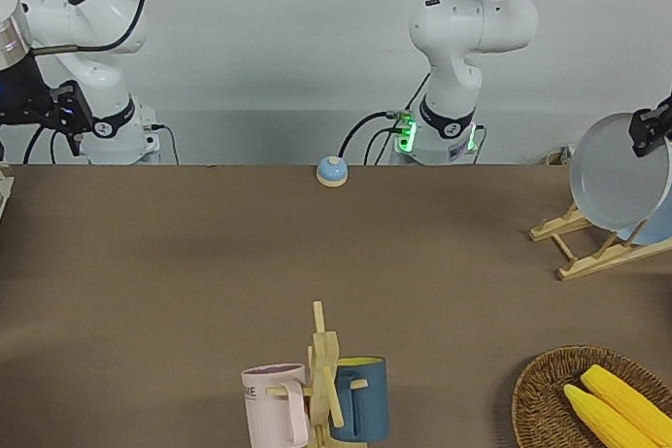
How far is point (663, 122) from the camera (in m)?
0.84
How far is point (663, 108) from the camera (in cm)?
83.1
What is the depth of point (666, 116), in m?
0.83
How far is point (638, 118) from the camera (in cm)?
84.5
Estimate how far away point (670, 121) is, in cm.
84.4
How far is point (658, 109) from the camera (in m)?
0.83
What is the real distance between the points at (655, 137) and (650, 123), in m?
0.05
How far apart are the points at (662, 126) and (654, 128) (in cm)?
1.7
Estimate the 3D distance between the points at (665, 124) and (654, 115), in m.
0.03
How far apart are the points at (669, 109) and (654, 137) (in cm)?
6.2
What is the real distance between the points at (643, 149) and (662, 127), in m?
0.06
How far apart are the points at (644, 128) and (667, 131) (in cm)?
4.3
